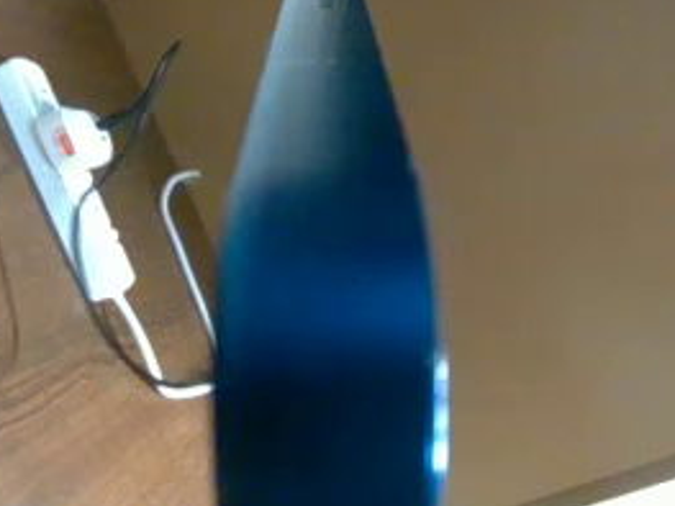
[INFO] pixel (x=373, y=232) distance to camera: 0.06 meters
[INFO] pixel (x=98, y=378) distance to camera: 0.63 meters
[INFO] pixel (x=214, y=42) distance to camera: 1.04 meters
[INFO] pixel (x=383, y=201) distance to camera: 0.06 meters
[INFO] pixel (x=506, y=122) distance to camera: 1.00 meters
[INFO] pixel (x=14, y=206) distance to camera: 0.62 meters
